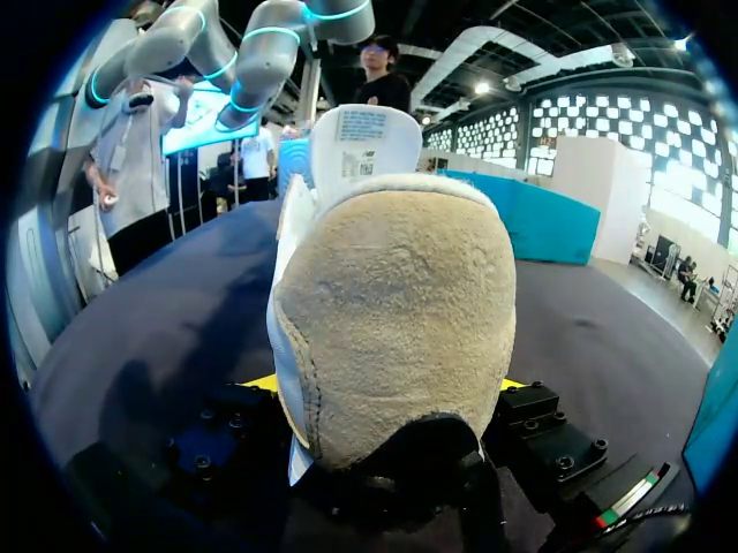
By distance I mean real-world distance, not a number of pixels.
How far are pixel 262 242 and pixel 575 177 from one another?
20.023 feet

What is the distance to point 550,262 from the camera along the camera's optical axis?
40.8 cm

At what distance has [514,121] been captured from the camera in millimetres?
5124

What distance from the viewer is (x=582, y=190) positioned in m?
3.70

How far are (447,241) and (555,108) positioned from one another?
24.307 feet

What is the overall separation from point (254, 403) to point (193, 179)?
10.792 ft

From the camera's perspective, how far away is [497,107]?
548.2cm

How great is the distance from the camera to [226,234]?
0.41 m

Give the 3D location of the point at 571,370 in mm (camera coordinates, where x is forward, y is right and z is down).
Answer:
(150, 157, 74)

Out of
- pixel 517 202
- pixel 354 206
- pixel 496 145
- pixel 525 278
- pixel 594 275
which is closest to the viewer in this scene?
pixel 354 206

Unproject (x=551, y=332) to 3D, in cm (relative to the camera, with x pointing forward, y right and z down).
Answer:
(20.0, 16.8, 5.0)

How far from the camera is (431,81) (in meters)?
4.94

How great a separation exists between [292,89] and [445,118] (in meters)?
4.86

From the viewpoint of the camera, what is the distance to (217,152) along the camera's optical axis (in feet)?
8.62

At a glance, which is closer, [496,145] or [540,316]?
[540,316]

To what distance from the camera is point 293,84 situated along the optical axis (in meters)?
4.64

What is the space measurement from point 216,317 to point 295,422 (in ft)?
0.56

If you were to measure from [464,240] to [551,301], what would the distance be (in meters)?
0.29

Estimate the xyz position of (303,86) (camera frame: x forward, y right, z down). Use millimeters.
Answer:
(4427, -2073, -5009)

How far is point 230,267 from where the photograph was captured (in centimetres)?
27.2

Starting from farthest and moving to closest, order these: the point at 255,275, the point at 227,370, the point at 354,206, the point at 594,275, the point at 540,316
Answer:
the point at 594,275 > the point at 255,275 > the point at 540,316 > the point at 227,370 > the point at 354,206

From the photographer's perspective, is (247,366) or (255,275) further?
(255,275)

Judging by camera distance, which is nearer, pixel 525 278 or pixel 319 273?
pixel 319 273
